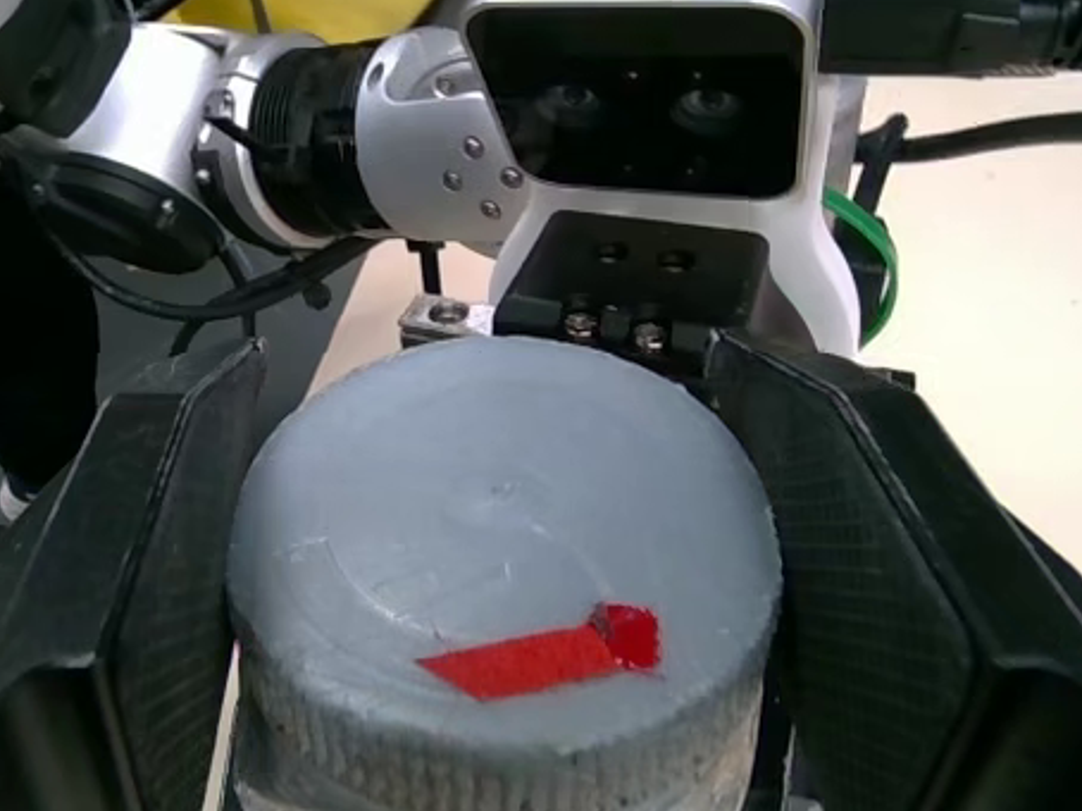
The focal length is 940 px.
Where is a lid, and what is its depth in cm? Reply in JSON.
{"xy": [501, 611], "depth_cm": 7.1}
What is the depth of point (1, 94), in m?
0.27
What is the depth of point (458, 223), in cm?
26.4
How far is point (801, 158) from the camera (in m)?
0.13
